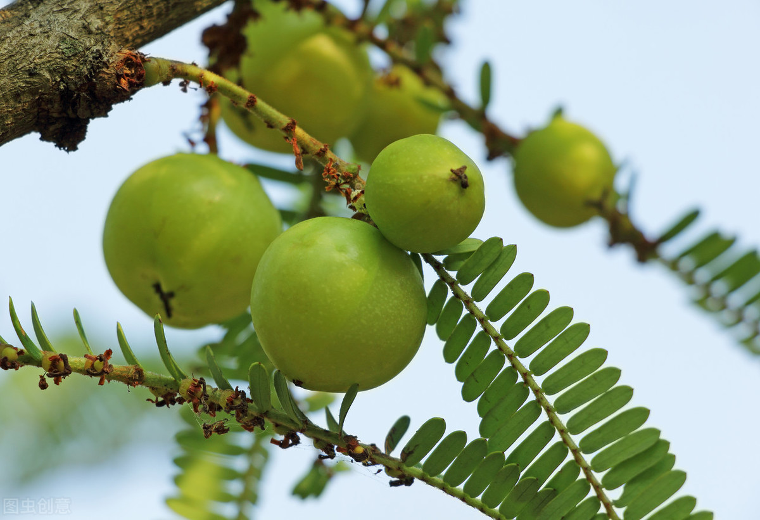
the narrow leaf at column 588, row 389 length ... 1.1cm
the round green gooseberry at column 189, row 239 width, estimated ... 2.7cm
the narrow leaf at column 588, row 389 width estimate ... 0.3cm
